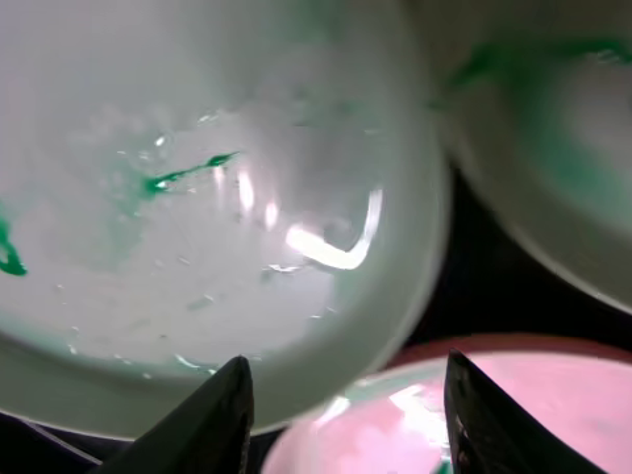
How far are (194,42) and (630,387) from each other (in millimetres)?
151

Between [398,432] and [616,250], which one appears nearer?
[616,250]

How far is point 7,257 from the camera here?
0.453 ft

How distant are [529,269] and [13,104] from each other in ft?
0.463

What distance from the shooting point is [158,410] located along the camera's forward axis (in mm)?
159

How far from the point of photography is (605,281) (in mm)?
104

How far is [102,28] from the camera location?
9.6 centimetres

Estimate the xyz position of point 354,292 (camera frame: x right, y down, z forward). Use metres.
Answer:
(0.012, 0.016, 0.126)

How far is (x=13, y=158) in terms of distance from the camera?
118 millimetres

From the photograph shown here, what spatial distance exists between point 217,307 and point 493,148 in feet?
0.305

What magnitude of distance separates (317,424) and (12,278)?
113mm

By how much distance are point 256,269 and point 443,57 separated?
7.6cm

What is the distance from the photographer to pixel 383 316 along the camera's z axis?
0.125 metres

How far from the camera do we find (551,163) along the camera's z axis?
101 mm

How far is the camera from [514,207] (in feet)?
0.346

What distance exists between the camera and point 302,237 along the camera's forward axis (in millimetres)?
120

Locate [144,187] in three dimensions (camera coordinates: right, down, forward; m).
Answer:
(-0.046, -0.013, 0.118)

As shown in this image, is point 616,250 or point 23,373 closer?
point 616,250

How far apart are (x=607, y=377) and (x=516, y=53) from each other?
0.097 metres

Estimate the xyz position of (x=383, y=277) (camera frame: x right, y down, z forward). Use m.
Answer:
(0.020, 0.011, 0.121)
